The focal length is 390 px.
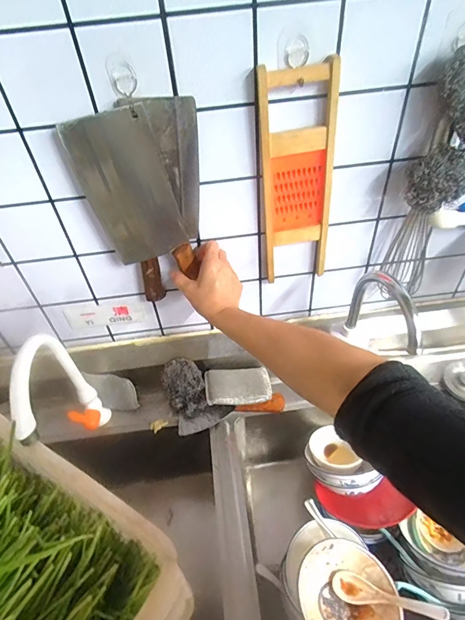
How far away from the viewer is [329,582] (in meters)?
0.638

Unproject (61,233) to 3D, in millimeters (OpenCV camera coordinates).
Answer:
(-269, -120, 612)

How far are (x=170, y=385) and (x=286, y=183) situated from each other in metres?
0.426

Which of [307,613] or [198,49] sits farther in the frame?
[307,613]

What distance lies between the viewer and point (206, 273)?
1.939 feet

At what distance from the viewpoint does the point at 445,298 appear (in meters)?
0.808

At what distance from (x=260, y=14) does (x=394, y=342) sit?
25.22 inches

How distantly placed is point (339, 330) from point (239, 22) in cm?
48.8

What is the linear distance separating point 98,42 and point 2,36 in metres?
0.104

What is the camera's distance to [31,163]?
20.96 inches

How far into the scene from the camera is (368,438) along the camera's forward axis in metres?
0.340

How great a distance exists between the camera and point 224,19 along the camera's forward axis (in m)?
0.442

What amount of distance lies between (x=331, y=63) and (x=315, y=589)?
77.2 centimetres

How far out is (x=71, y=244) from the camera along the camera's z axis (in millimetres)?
625

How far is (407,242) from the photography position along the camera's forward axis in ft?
2.246

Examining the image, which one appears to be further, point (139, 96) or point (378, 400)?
point (139, 96)

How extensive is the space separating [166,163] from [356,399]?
394 millimetres

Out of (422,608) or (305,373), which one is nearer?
(305,373)

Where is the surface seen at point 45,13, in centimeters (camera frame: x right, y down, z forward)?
(-20.3, -32.3, 42.2)

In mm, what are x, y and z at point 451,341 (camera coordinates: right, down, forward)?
(485, 70, 860)

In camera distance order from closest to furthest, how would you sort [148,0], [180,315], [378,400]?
1. [378,400]
2. [148,0]
3. [180,315]

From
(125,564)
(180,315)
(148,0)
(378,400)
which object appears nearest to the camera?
(378,400)

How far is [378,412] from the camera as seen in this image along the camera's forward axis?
0.340 m
